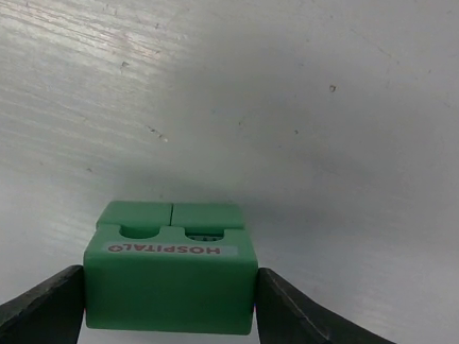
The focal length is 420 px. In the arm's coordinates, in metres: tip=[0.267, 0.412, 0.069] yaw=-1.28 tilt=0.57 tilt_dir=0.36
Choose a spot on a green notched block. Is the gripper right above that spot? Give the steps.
Green notched block: at (169, 267)
Where the gripper would land: (168, 277)
Error right in the image ≈ 0.001 m
Error up in the image ≈ 0.008 m
Image right, in the arm's axes = (cos(yaw), sin(yaw)) = (cos(-1.28), sin(-1.28)) = (0.287, -0.958)
Image up, in the arm's axes = (-sin(yaw), cos(yaw)) = (0.958, 0.287)
Move = error right * image right + error up * image up = 0.001 * (0.287, -0.958) + 0.008 * (0.958, 0.287) = (0.008, 0.001) m
Target = tip + move = (0.267, 0.412) + (0.008, 0.001) = (0.275, 0.413) m
Distance to move = sqrt(0.008^2 + 0.001^2) = 0.008 m
Lined up (within 0.02 m)? 0.008 < 0.02, so yes
